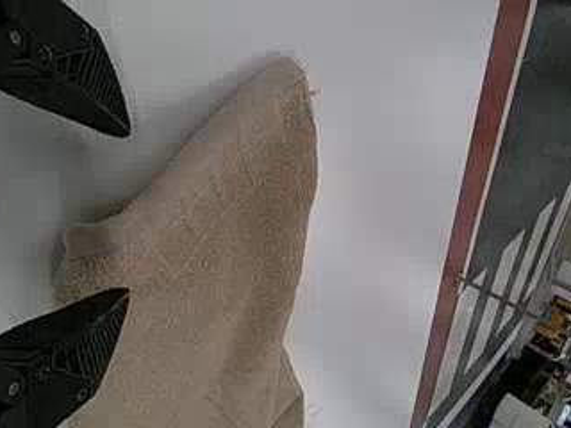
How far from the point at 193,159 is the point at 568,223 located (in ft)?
24.666

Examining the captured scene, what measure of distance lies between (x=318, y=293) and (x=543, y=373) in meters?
9.568

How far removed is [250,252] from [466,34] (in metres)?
0.319

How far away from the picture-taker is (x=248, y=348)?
1.058ft

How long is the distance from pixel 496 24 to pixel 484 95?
0.412 metres

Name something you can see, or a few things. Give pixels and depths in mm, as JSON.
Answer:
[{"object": "towel", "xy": [223, 223], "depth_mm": 259}]

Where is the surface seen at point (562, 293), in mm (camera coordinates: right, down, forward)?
(4769, 1369, 6748)

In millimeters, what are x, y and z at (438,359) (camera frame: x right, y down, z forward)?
(1599, 1529, 4096)

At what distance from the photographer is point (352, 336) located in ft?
1.620

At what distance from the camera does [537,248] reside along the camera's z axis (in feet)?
17.869

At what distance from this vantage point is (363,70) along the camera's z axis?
31.1cm

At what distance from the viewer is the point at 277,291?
31.2 cm

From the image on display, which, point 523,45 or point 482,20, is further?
point 523,45

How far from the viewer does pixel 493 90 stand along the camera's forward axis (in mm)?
2480

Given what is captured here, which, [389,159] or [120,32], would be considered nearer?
[120,32]

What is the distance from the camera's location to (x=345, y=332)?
1.562 feet

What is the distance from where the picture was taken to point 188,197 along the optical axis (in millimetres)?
231

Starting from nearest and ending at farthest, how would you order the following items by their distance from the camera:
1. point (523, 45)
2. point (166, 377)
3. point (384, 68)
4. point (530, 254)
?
point (166, 377)
point (384, 68)
point (523, 45)
point (530, 254)
